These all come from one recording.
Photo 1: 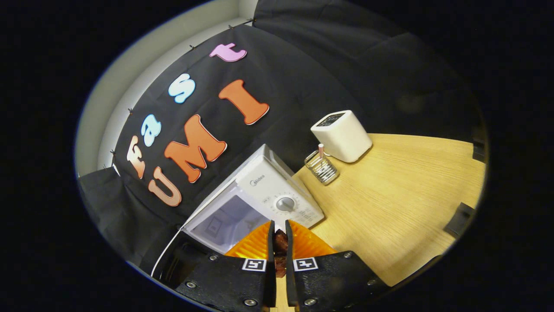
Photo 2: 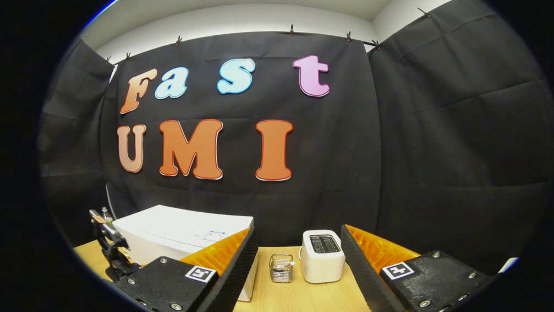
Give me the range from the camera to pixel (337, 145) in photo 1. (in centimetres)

About 38.5 centimetres.

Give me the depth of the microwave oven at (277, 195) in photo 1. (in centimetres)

About 26.1 centimetres.

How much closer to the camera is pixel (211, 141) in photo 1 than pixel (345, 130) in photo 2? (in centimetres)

10.8 centimetres.

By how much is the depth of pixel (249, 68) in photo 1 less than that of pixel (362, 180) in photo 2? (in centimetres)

14.6 centimetres.

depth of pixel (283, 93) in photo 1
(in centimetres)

About 63.5 centimetres.

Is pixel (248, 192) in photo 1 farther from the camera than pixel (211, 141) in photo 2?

No.

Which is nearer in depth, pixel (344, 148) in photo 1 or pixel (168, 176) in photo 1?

Pixel (344, 148) in photo 1.

